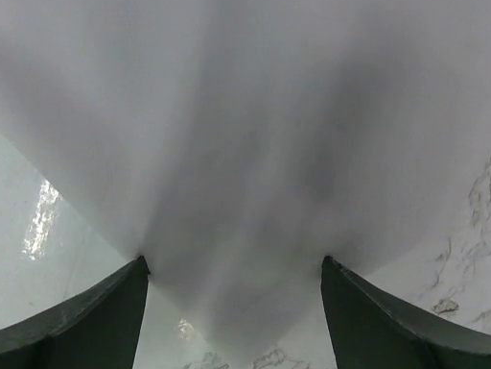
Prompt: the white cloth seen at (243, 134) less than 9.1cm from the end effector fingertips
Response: Yes

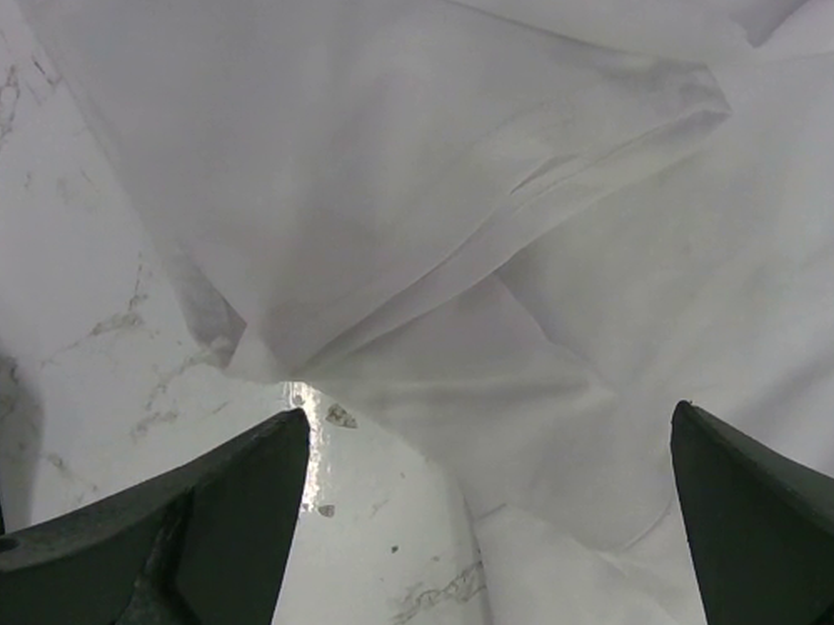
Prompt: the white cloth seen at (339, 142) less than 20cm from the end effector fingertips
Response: Yes

